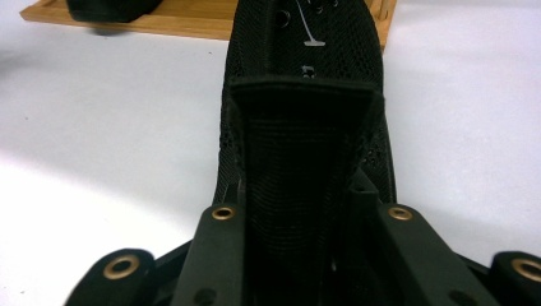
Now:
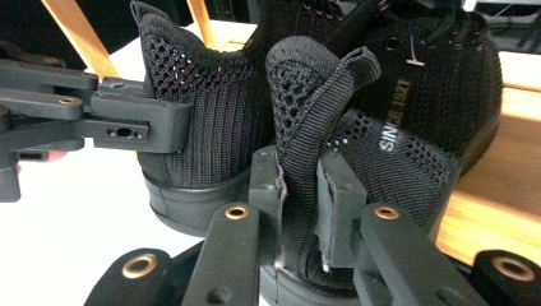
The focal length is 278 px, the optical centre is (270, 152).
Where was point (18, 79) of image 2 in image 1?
out of view
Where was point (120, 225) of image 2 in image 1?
[60, 50]
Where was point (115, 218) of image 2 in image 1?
[56, 49]
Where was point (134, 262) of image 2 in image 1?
on the gripper
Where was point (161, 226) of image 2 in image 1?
[88, 45]
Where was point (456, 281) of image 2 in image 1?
on the gripper
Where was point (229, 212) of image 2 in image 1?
on the gripper
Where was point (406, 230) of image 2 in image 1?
on the gripper
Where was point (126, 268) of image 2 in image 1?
on the gripper
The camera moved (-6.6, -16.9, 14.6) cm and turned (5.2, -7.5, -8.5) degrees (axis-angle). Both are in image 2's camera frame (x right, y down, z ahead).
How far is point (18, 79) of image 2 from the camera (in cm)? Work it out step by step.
Match in image 1: out of view, so can't triangulate
Depth ≈ 12.4 cm
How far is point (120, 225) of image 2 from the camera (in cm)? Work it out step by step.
Match in image 1: (60, 50)
Lens distortion: small
Without the rotation = (60, 50) rotated by (-5.2, 7.5, 8.5) degrees = (131, 61)
Shift in y = 61 - 225 = -164 px
Pixels from centre = 61 - 152 = -91 px
Depth = (focal length * move down - pixels from centre * move ahead) / shift = (278 * (-16.9) - (-91) * 14.6) / (-164) = (-4698.2 - (-1328.6)) / (-164) = -3369.6 / (-164) = 20.5 cm
